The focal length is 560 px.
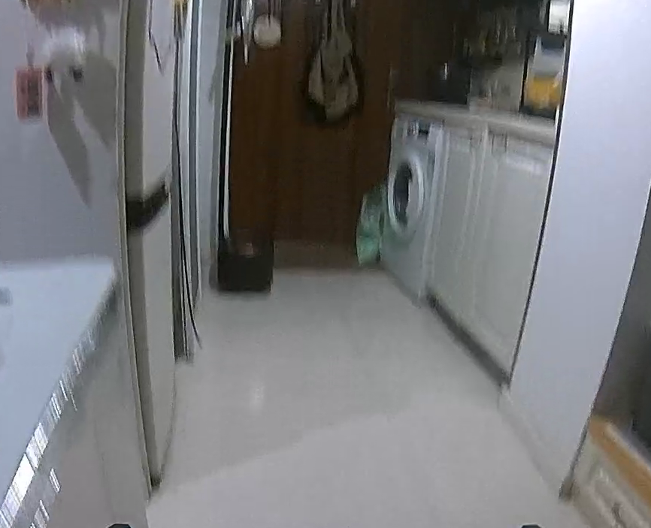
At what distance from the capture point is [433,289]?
2455 millimetres

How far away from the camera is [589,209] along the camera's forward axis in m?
1.314

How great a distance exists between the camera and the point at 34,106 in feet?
2.994

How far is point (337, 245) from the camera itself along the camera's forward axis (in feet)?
10.814

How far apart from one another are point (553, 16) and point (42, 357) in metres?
1.761

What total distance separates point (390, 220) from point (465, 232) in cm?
82.2

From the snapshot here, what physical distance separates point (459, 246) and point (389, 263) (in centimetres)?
84.2

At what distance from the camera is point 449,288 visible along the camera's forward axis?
2.283m

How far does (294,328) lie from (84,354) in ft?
6.225

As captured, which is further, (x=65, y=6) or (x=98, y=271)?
(x=65, y=6)

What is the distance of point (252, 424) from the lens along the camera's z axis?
1.558 meters

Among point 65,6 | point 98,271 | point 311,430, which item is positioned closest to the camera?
point 98,271

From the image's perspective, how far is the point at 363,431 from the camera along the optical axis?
5.126ft

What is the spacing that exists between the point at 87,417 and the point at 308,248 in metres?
2.911

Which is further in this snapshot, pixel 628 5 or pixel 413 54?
pixel 413 54

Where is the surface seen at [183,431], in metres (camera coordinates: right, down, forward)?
(-0.403, 0.462, 1.500)

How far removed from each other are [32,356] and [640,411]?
1.279m

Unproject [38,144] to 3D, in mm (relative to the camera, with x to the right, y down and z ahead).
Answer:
(-525, -250, 943)

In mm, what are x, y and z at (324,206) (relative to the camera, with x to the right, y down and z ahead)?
(-6, -330, 3225)

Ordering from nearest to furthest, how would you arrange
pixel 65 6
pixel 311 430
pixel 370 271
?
pixel 65 6
pixel 311 430
pixel 370 271

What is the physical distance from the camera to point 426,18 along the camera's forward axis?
3.014 metres

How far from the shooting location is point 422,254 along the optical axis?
254.5 cm
